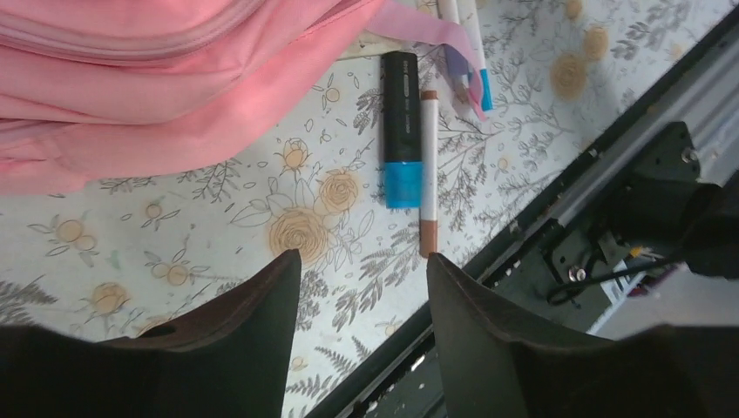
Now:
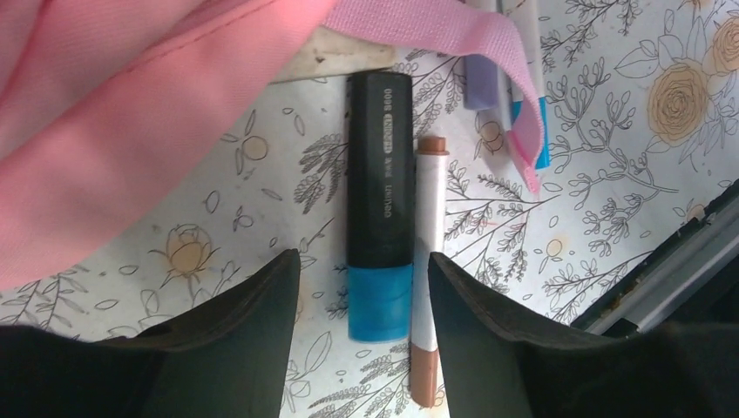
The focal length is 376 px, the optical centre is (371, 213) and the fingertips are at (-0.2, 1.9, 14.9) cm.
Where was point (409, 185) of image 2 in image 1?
[417, 118]
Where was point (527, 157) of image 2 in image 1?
[479, 103]
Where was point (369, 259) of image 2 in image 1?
[397, 158]
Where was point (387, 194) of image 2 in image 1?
[407, 119]
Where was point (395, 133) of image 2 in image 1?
[409, 86]
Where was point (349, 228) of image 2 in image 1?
[384, 143]
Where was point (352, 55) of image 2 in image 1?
[379, 43]
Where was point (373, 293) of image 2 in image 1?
[399, 177]
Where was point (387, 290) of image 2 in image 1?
[407, 175]
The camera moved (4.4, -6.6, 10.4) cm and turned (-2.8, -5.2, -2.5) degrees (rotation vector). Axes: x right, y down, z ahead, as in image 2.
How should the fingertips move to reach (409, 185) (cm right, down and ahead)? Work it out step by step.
Match in image 1: (417, 118)
Lens distortion: small
Corrected for the turn = (417, 118) rotated by (2.8, 5.2, 2.5) degrees = (458, 99)
Shift in y = 99 − 185 = -86 px
Pixels from centre = 99 − 213 = -114 px
Depth = (focal length × move down − pixels from centre × move ahead) ÷ shift = (376 × (-6.6) − (-114) × 10.4) ÷ (-86) = (-2481.6 − (-1185.6)) ÷ (-86) = -1296 ÷ (-86) = 15.1 cm
Right of the camera = (x − centre x) × depth ÷ focal length = (409 − 371) × 15.1 ÷ 376 = 1.5 cm
Down from the camera = (y − centre y) × depth ÷ focal length = (185 − 213) × 15.1 ÷ 376 = -1.1 cm
From the fingertips = (right, down, depth) − fingertips = (1.5, -1.1, 15.1) − (-0.2, 1.9, 14.9) = (1.7, -3.0, 0.2) cm
Is that point where the fingertips would close? no
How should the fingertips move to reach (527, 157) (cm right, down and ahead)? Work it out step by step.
Match in image 1: (479, 103)
Lens distortion: small
Corrected for the turn = (479, 103) rotated by (2.8, 5.2, 2.5) degrees = (524, 85)
Shift in y = 85 − 157 = -72 px
Pixels from centre = 85 − 213 = -128 px
Depth = (focal length × move down − pixels from centre × move ahead) ÷ shift = (376 × (-6.6) − (-128) × 10.4) ÷ (-72) = (-2481.6 − (-1331.2)) ÷ (-72) = -1150.4 ÷ (-72) = 16.0 cm
Right of the camera = (x − centre x) × depth ÷ focal length = (527 − 371) × 16.0 ÷ 376 = 6.6 cm
Down from the camera = (y − centre y) × depth ÷ focal length = (157 − 213) × 16.0 ÷ 376 = -2.4 cm
From the fingertips = (right, down, depth) − fingertips = (6.6, -2.4, 16.0) − (-0.2, 1.9, 14.9) = (6.8, -4.3, 1.1) cm
Is that point where the fingertips would close? no
